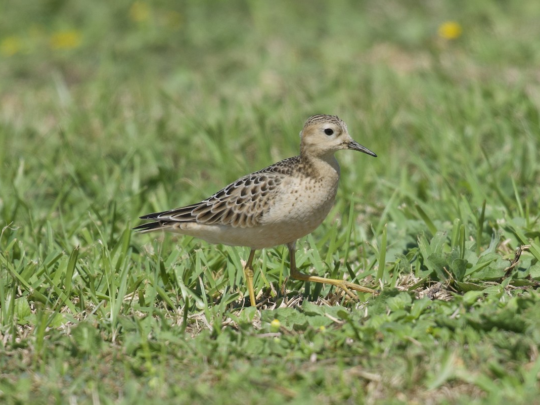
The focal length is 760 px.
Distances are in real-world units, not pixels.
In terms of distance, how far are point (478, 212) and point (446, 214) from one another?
0.26 meters

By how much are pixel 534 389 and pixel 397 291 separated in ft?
3.73

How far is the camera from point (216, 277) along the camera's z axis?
580 centimetres

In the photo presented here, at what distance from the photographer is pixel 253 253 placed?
5493mm

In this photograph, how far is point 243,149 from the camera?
8.20m

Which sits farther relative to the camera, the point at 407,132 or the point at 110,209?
the point at 407,132

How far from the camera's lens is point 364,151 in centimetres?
545

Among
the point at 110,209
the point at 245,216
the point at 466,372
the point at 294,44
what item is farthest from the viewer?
the point at 294,44

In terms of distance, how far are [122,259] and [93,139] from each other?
11.0 ft

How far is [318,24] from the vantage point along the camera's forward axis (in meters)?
12.5

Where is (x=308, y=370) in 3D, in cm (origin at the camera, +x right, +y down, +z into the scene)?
(21, 93, 421)

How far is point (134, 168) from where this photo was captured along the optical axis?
7.71 metres

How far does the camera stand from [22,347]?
183 inches

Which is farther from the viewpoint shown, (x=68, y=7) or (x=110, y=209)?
(x=68, y=7)

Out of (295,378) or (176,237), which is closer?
(295,378)

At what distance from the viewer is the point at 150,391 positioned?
4.11 meters

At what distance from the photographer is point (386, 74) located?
1004cm

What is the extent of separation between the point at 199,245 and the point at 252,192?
1013mm

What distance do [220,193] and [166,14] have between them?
7.98 meters

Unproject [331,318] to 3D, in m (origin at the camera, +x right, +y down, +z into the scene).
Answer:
(0.39, 0.72, 4.73)

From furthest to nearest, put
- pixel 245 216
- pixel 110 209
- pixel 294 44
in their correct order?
pixel 294 44 → pixel 110 209 → pixel 245 216

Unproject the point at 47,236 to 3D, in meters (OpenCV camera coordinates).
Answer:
(-1.76, 0.27, 6.03)

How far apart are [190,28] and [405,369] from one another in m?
9.46
